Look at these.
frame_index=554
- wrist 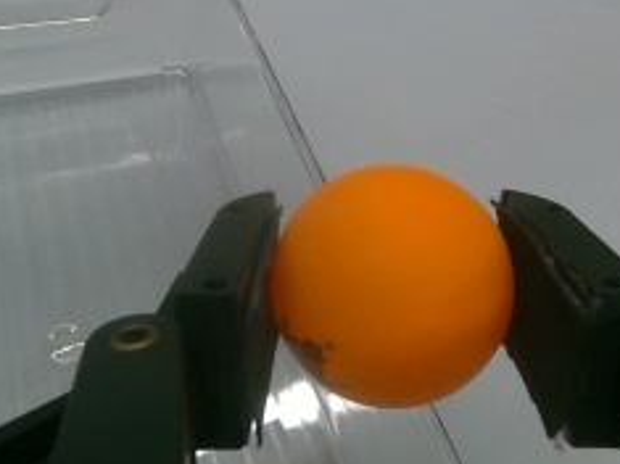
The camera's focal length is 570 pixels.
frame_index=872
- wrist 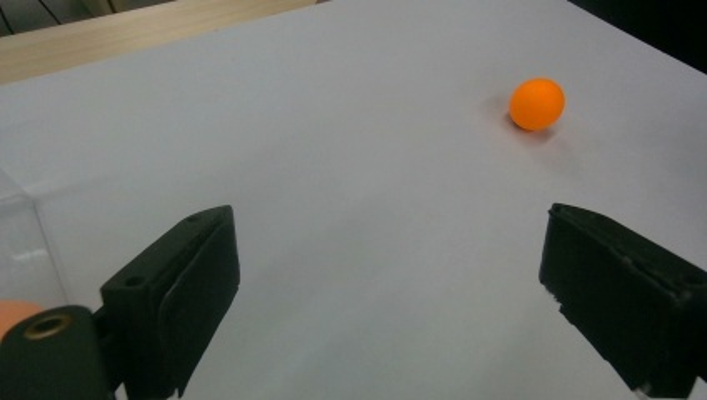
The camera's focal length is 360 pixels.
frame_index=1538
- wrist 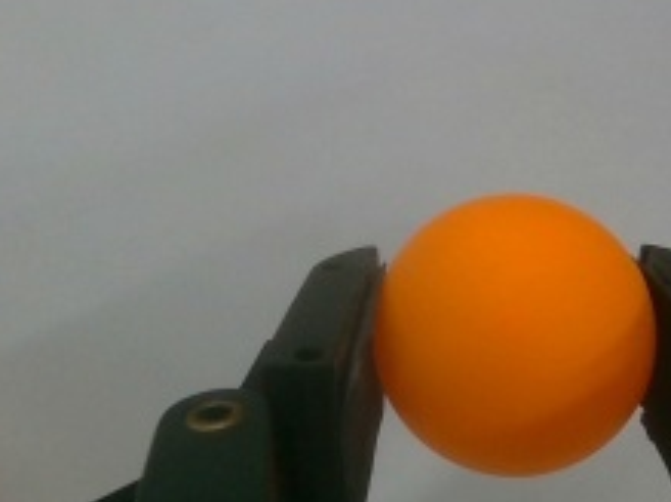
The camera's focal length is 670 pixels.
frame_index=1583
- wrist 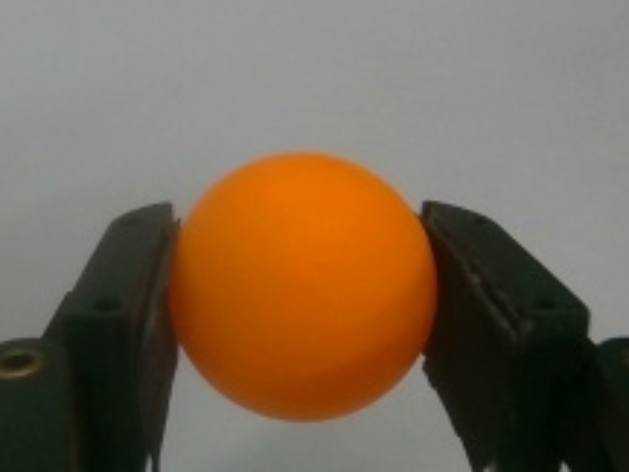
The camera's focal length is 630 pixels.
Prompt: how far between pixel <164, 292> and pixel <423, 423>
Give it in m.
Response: 0.156

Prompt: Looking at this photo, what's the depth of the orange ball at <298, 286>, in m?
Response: 0.070

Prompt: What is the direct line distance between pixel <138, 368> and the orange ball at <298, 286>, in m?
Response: 0.021

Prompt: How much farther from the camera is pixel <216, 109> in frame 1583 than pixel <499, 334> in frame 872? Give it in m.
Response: 0.071

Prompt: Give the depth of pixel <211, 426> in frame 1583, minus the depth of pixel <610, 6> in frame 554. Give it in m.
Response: -0.178

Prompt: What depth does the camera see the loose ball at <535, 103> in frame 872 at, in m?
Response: 0.271

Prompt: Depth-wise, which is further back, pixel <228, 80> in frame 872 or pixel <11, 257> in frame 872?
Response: pixel <228, 80> in frame 872

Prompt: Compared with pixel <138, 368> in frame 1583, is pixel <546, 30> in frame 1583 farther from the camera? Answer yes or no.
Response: yes

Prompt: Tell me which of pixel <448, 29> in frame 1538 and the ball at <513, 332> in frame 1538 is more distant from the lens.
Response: pixel <448, 29> in frame 1538

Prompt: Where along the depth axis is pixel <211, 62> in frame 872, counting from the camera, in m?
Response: 0.296

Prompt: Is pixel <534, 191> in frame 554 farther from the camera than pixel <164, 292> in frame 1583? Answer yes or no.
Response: yes

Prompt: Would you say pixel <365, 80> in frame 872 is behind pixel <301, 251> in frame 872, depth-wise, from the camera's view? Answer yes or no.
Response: yes

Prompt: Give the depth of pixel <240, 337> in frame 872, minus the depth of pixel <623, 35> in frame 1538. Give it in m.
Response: -0.119

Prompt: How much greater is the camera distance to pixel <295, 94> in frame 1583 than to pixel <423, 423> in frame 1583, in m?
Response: 0.068

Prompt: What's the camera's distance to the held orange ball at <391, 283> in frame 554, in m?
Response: 0.077

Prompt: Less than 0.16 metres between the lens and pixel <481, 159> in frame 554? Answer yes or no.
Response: no

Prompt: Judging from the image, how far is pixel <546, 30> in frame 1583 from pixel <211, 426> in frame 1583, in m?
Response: 0.304

